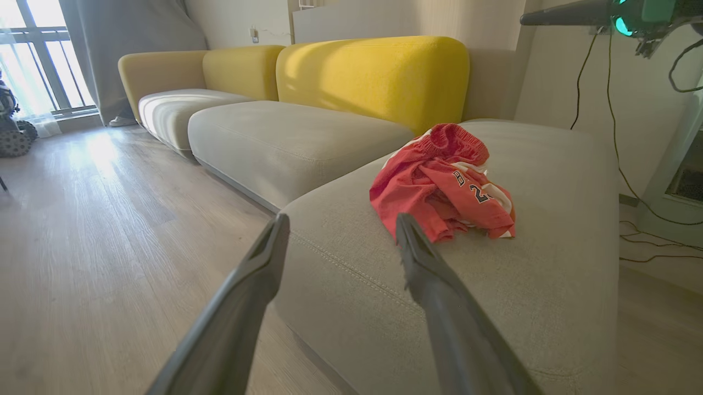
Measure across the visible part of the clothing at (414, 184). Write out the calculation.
Real span ≈ 17.8 cm
Opposite edges: (370, 187), (488, 179)
Span in pixels = √((488 - 370)² + (187 - 179)²) = 118 px
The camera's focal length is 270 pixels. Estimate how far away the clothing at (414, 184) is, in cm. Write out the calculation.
Depth = focal length · real span / span in pixels = 270 · 17.8 / 118 = 40.7 cm
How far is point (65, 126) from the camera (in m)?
2.492
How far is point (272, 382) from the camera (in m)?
0.552
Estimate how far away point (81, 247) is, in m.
0.964
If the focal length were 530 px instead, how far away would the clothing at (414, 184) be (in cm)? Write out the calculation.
Depth = focal length · real span / span in pixels = 530 · 17.8 / 118 = 79.9 cm
